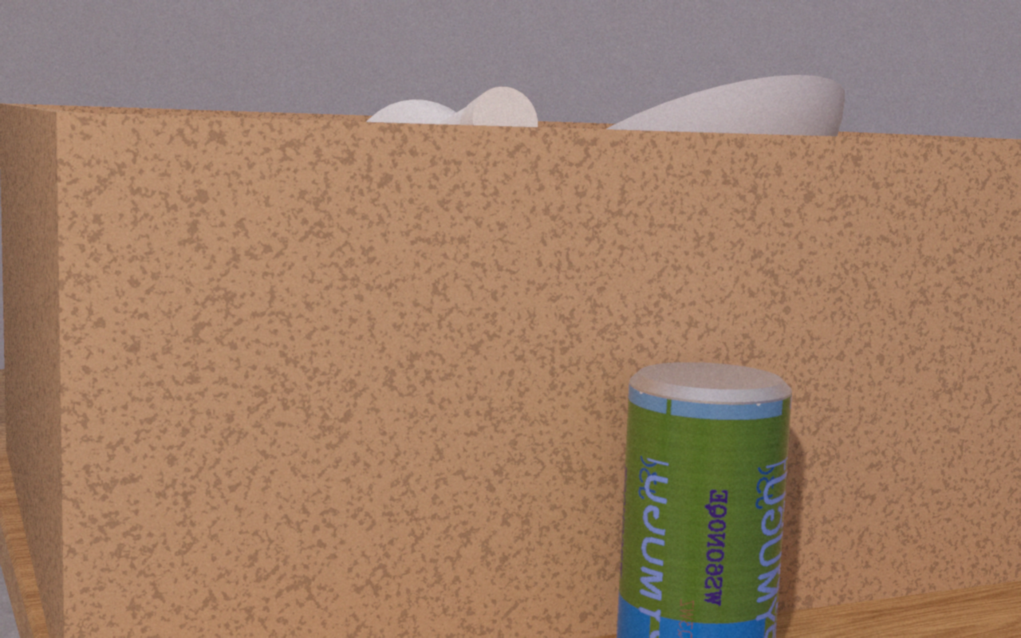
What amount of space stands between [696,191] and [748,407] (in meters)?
0.105

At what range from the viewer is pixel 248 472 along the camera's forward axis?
0.523m

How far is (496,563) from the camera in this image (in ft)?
1.873

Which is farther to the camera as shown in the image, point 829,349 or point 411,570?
point 829,349

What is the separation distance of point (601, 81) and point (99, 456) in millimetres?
2842

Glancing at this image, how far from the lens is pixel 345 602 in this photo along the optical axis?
1.794 feet

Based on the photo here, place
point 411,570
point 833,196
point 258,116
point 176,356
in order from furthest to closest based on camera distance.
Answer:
point 258,116 → point 833,196 → point 411,570 → point 176,356

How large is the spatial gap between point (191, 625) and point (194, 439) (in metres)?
0.074

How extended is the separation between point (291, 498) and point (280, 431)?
0.090 ft

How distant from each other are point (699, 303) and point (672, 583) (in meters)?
0.124

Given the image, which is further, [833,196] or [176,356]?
[833,196]

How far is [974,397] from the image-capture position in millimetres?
660

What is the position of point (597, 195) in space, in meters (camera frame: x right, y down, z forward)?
(0.036, -0.051, 0.563)

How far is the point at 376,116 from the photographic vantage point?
0.682m

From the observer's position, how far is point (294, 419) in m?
0.527

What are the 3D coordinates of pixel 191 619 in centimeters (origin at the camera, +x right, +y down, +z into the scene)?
(-12.3, 11.5, 52.3)

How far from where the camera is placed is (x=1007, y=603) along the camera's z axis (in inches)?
25.84

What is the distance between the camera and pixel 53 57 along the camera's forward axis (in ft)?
11.617

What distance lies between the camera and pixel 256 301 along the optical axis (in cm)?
51.4

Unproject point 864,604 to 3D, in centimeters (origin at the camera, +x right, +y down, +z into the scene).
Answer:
(16.8, 13.6, 64.8)

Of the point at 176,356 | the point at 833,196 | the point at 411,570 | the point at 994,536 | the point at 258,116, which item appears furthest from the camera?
the point at 258,116

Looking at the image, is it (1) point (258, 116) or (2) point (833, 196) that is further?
(1) point (258, 116)

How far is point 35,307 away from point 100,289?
121 millimetres
